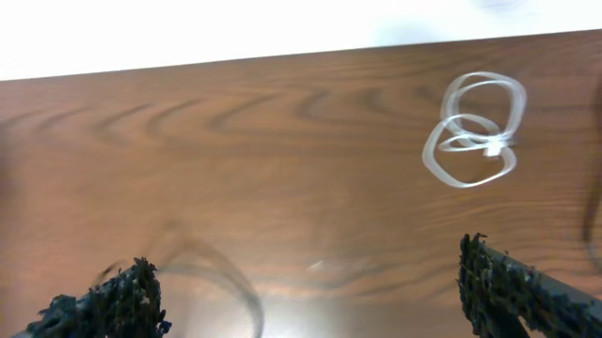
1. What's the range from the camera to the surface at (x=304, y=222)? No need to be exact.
42 centimetres
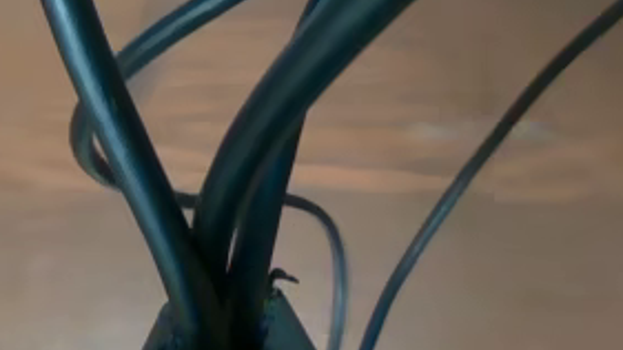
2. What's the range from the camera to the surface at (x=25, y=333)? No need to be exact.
50 centimetres
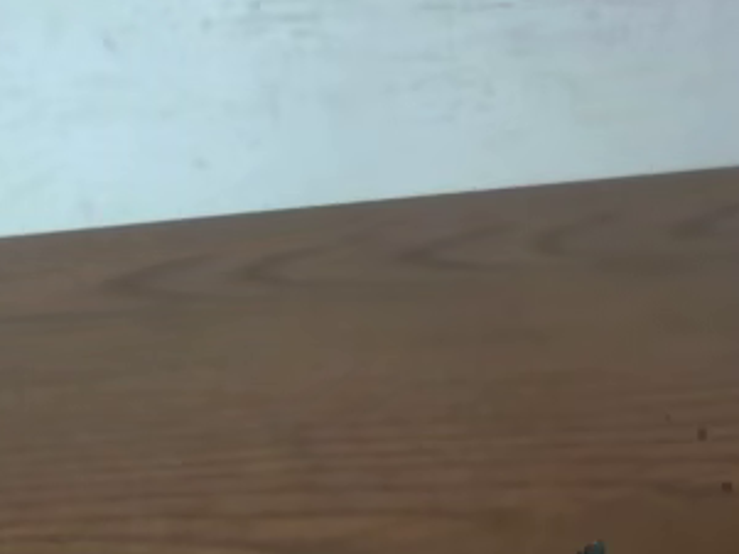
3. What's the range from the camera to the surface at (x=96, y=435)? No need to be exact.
37 centimetres
